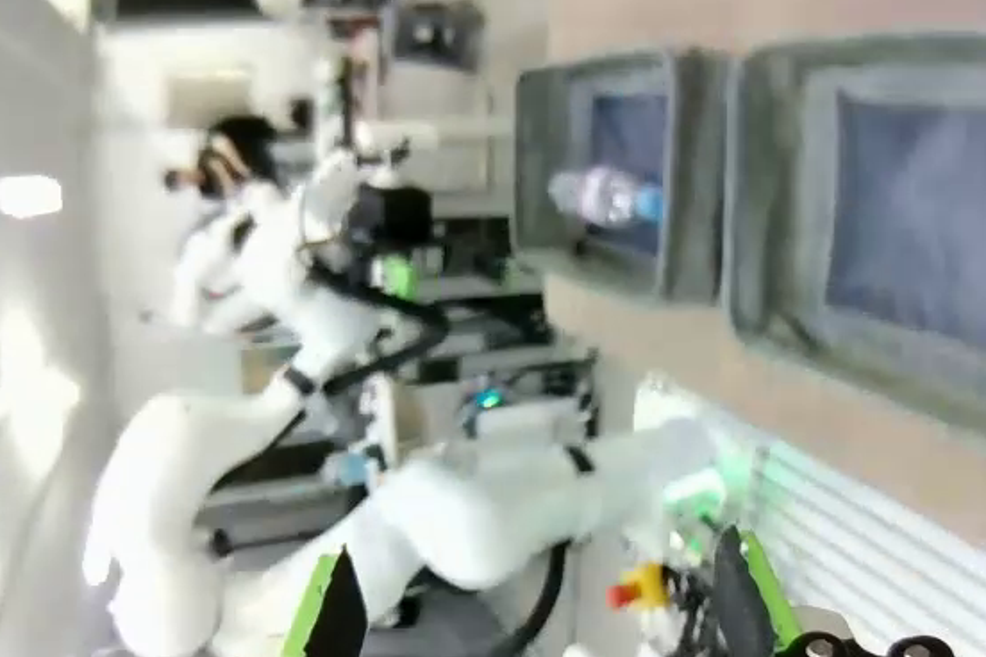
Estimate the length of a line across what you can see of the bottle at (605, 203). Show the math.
Actual size ≈ 6.3 cm
Opposite edges: (605, 166), (605, 227)
Size in the image = 227 − 166 = 61 px
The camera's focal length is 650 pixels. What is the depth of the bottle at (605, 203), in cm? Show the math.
Distance = focal length × actual size ÷ size in the image = 650 × 6.3 ÷ 61 = 67.1 cm
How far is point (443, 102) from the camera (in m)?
3.417
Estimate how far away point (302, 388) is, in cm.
69.8
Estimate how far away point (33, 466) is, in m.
2.852
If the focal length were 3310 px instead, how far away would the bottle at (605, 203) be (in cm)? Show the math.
Distance = focal length × actual size ÷ size in the image = 3310 × 6.3 ÷ 61 = 341.9 cm
